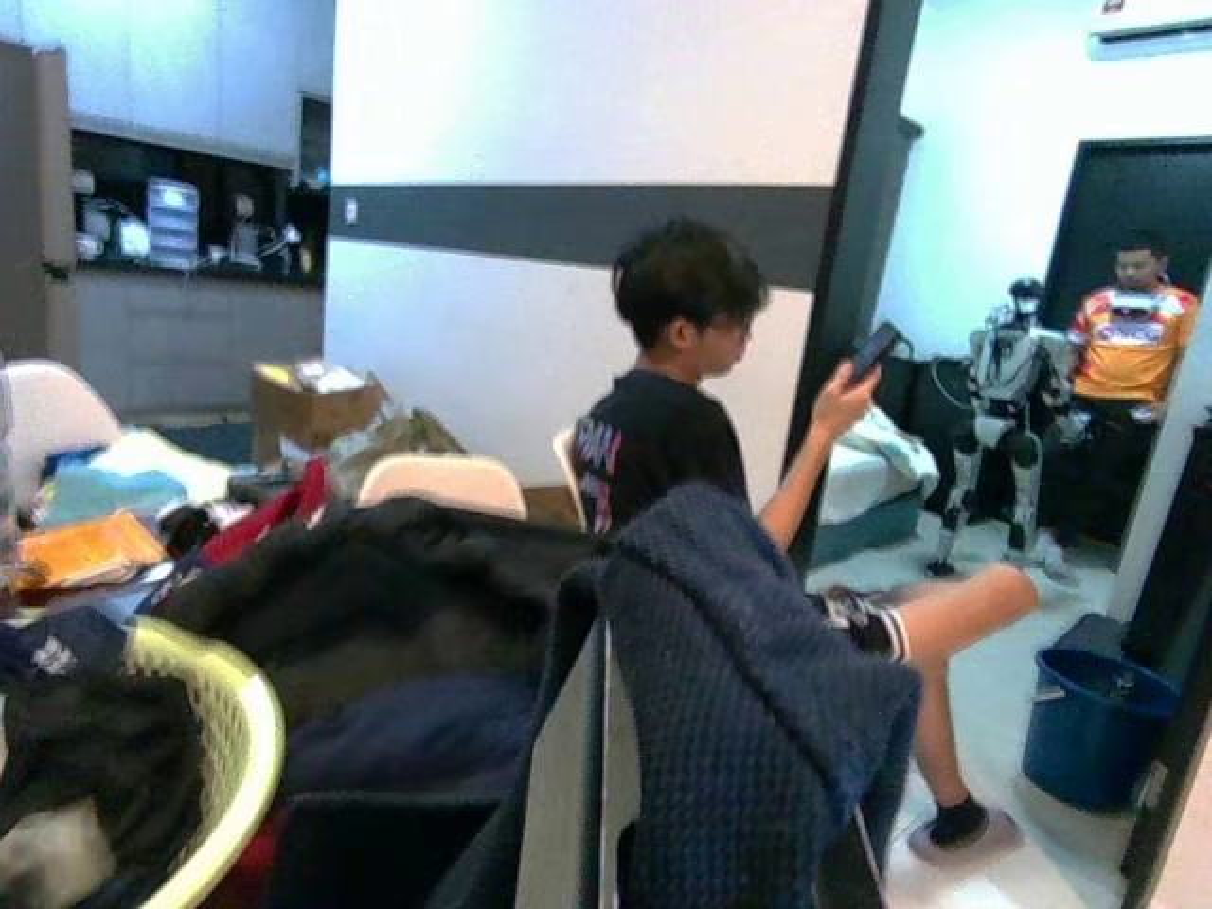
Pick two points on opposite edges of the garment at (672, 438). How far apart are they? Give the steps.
Actual span ≈ 26.0 cm
Edges: (575, 462), (732, 425)
Apparent span = sqrt((732 - 575)^2 + (462 - 425)^2) = 161 px
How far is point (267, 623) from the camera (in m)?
0.503
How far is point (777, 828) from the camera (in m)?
0.064
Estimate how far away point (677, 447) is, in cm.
113.5
